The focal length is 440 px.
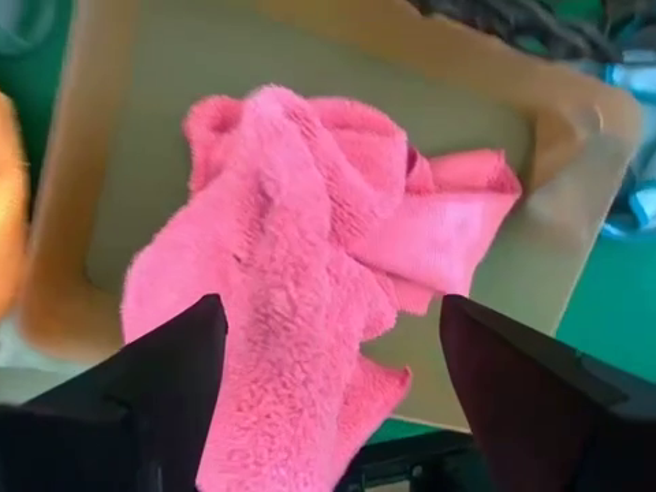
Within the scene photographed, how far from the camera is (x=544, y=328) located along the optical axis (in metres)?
0.253

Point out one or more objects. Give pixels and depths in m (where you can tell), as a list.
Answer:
- pink towel [308,260]
- tan tray [567,205]: 0.252 m

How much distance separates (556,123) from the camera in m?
0.264

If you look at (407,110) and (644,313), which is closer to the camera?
(407,110)

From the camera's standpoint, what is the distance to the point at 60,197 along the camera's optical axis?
0.177 m

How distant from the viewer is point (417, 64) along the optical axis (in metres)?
0.250

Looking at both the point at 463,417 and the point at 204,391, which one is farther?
the point at 463,417

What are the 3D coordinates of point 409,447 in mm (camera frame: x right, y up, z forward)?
(55, -137, 305)

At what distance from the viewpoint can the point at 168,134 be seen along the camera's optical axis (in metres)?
0.230

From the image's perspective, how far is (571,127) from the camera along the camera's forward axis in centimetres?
25.6

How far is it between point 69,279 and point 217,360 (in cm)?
16.0

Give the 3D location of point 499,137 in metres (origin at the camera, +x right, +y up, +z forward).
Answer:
(0.103, 0.066, 0.276)

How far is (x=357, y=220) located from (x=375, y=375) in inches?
3.15

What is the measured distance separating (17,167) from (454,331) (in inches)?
6.89

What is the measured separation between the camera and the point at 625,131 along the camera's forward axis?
22.8 cm

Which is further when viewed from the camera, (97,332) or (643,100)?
(643,100)

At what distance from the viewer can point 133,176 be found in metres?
0.229

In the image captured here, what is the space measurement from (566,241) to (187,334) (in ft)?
0.749
